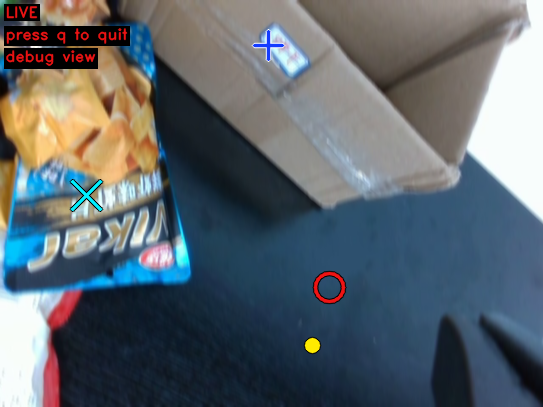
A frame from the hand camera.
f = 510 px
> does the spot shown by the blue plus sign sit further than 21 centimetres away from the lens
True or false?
true
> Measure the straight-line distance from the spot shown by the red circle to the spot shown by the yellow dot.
6.3 centimetres
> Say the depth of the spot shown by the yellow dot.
52.5 centimetres
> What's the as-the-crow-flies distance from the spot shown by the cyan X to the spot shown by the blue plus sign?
17.8 centimetres
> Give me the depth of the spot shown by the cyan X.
39.4 centimetres
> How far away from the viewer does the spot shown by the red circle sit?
54.8 centimetres
